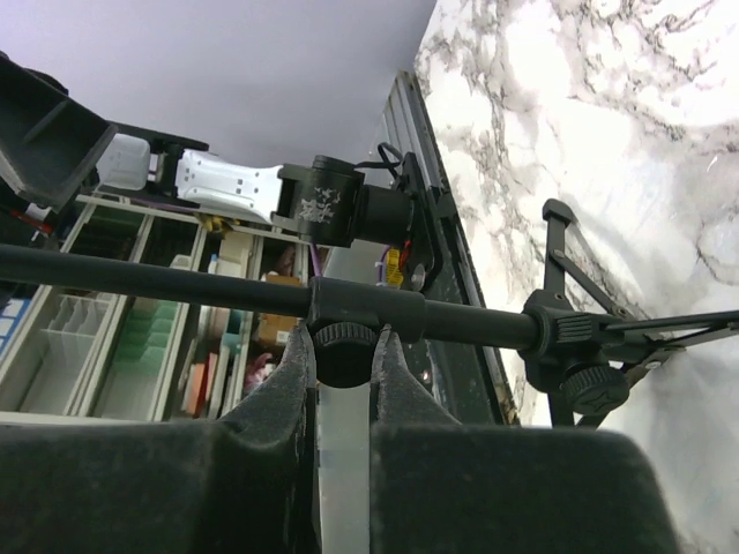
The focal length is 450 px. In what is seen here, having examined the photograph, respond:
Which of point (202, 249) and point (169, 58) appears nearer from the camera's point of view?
point (169, 58)

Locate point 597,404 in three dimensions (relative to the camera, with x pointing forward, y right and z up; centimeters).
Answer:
(15.8, 7.9, -4.4)

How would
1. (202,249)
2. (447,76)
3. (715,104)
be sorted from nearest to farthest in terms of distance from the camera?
(715,104) → (447,76) → (202,249)

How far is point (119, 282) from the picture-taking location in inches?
5.74

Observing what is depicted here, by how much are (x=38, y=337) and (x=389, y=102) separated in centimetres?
205.0

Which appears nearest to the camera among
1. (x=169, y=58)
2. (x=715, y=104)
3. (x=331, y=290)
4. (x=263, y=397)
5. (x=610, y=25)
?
(x=263, y=397)

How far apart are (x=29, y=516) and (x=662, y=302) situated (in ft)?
0.760

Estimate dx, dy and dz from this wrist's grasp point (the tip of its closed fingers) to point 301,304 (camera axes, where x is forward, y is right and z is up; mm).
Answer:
(7, -18, 11)

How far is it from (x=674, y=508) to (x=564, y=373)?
0.081 m

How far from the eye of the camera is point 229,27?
61.4cm

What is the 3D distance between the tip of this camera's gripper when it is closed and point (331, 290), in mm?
18

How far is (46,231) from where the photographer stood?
24.5 cm

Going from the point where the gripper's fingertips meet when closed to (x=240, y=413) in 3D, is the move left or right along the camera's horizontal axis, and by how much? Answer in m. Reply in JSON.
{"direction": "left", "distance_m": 0.017}

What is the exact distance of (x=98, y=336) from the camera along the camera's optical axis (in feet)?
6.737

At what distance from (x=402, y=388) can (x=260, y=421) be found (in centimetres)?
3.1

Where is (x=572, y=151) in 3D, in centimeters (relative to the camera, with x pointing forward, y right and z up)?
(27.8, 12.3, 7.9)

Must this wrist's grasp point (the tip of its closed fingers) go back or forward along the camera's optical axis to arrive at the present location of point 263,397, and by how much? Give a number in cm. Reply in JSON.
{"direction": "back", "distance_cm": 6.2}

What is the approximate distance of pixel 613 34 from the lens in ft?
0.848

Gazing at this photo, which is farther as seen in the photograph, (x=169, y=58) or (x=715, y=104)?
(x=169, y=58)

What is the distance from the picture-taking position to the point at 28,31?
599 mm

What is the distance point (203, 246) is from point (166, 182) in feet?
7.117

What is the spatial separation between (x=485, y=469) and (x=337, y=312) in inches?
4.55

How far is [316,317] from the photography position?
143mm

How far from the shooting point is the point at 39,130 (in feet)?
0.647

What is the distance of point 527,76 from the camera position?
341mm

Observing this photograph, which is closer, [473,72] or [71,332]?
[473,72]

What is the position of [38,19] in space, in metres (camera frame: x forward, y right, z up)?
(0.588, -0.438, 0.341)
